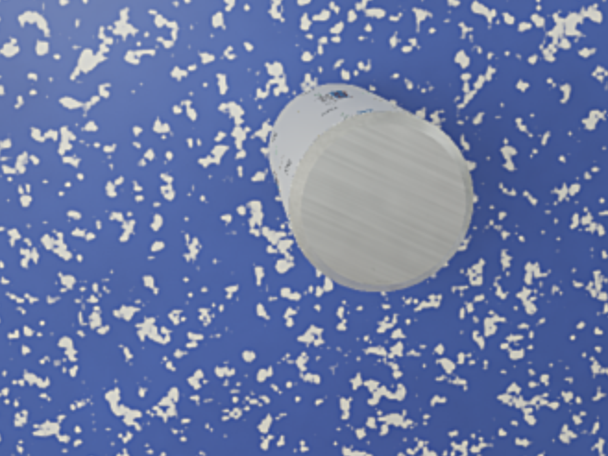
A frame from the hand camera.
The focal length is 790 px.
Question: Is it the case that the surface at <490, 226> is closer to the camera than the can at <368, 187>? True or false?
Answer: False

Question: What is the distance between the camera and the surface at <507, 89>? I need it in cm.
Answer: I'd estimate 39.6 centimetres.

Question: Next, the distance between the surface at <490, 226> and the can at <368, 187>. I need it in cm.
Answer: Around 15.8 centimetres, point to point.

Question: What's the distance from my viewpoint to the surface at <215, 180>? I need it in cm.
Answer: 39.3 centimetres, roughly.

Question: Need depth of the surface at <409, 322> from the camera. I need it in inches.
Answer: Depth: 16.7 inches.

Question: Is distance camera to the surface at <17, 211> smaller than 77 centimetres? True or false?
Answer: True

